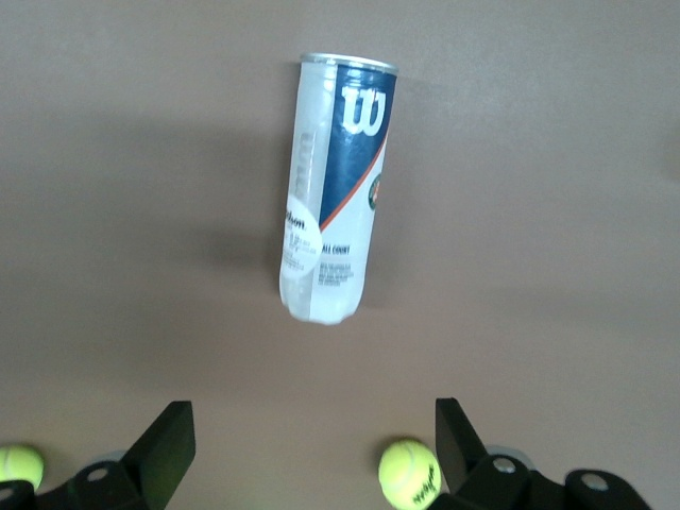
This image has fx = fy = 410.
From the image, the width of the can is estimated at 2.8 inches.
Measured from the camera, the tennis ball @ <409, 472> is 17.0 inches away.
Measured end to end, the can is approximately 8.1 inches.
The can sits 11.1 inches from the camera.
